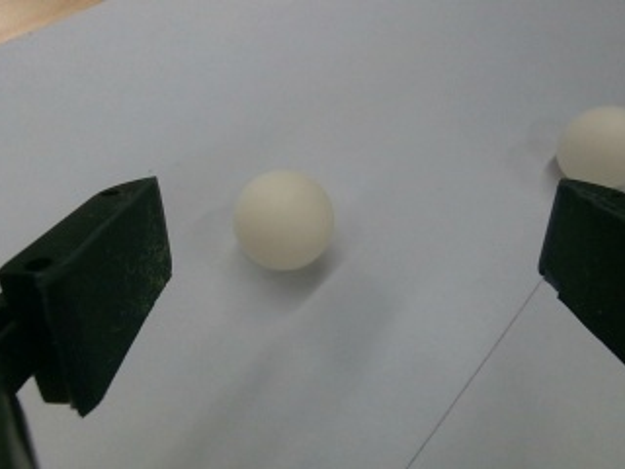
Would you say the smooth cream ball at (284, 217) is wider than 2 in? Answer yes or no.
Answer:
No
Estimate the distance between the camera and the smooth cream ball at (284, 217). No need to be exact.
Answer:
6 in
